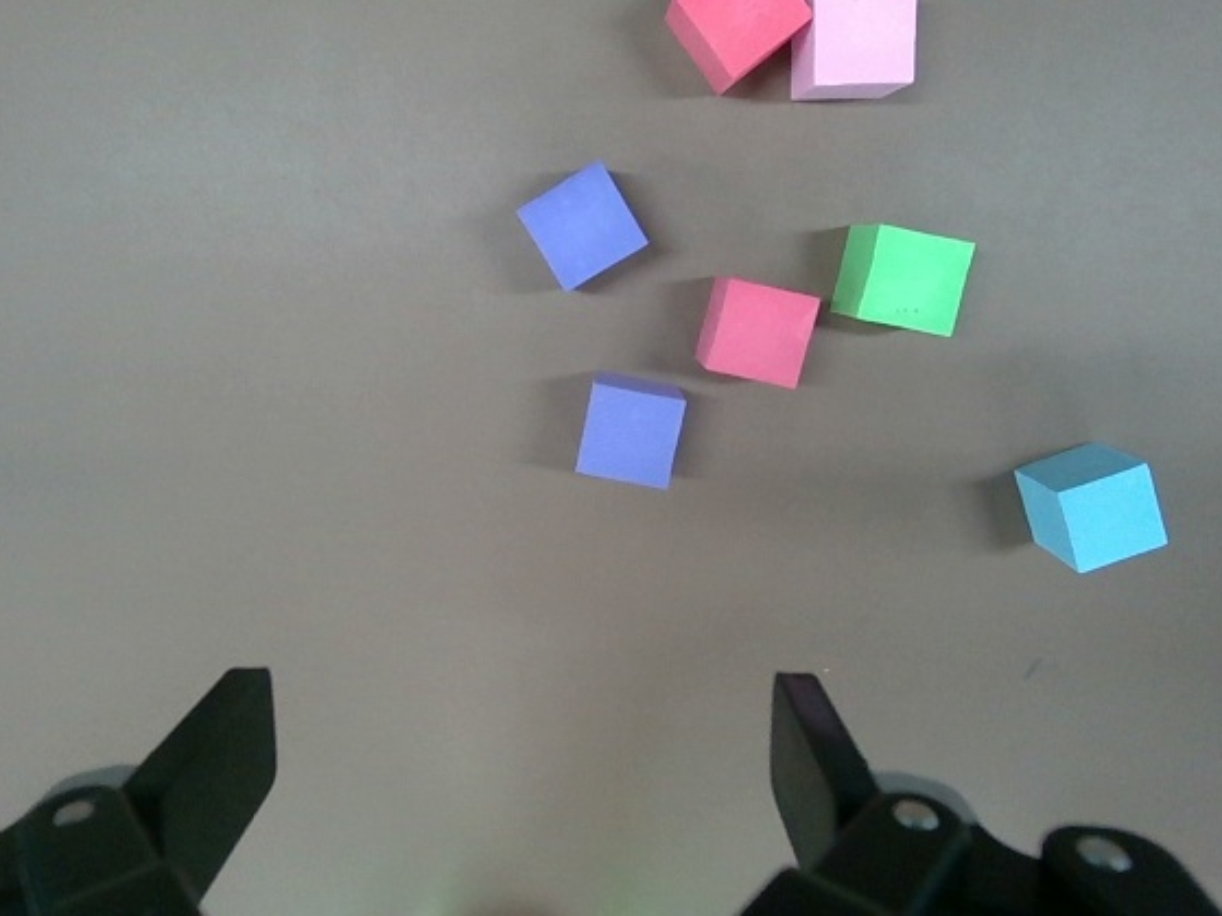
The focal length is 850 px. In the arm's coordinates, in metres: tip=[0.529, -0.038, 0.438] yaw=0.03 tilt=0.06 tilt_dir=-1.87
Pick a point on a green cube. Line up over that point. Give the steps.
Green cube: pixel (901, 280)
Spot straight below the gripper: (573, 397)
Offset right in the image ≈ 0.208 m
Offset up in the image ≈ 0.079 m
Image right, in the arm's axes = (cos(yaw), sin(yaw)) = (cos(0.03), sin(0.03)) = (1.000, 0.030)
Image up, in the arm's axes = (-sin(yaw), cos(yaw)) = (-0.030, 1.000)
Move = offset right × image right + offset up × image up = 0.208 × (1.000, 0.030) + 0.079 × (-0.030, 1.000) = (0.206, 0.085) m
Target = tip + move = (0.529, -0.038) + (0.206, 0.085) = (0.735, 0.047) m
Length of the move = √(0.206² + 0.085²) = 0.223 m
Lined up already (within 0.02 m)? 0.223 ≥ 0.02, so no
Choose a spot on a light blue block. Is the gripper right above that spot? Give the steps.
Light blue block: pixel (584, 228)
Spot straight below the gripper: (573, 397)
Offset right in the image ≈ 0.011 m
Offset up in the image ≈ 0.116 m
Image right, in the arm's axes = (cos(yaw), sin(yaw)) = (cos(0.03), sin(0.03)) = (1.000, 0.030)
Image up, in the arm's axes = (-sin(yaw), cos(yaw)) = (-0.030, 1.000)
Move = offset right × image right + offset up × image up = 0.011 × (1.000, 0.030) + 0.116 × (-0.030, 1.000) = (0.008, 0.116) m
Target = tip + move = (0.529, -0.038) + (0.008, 0.116) = (0.537, 0.078) m
Length of the move = √(0.008² + 0.116²) = 0.116 m
Lined up (within 0.02 m)? 0.116 ≥ 0.02, so no
